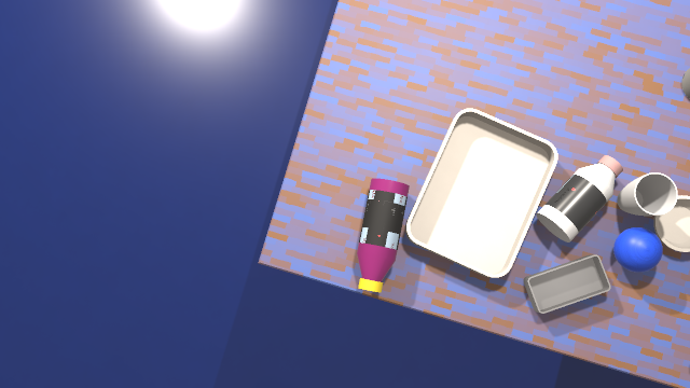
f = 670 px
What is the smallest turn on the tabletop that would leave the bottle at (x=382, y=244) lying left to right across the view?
79°.

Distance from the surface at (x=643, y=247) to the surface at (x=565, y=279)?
4.1 in.

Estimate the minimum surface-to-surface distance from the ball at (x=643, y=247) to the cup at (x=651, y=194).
0.6 in.

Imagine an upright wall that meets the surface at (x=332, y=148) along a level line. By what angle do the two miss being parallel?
90°.

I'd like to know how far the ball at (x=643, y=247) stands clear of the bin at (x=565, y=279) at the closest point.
0.7 in.

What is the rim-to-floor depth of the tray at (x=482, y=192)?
1.0 in.

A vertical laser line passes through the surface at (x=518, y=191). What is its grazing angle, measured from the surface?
90°.

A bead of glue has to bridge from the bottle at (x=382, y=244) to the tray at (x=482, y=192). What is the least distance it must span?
0.2 in.

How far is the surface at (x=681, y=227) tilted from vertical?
90°.

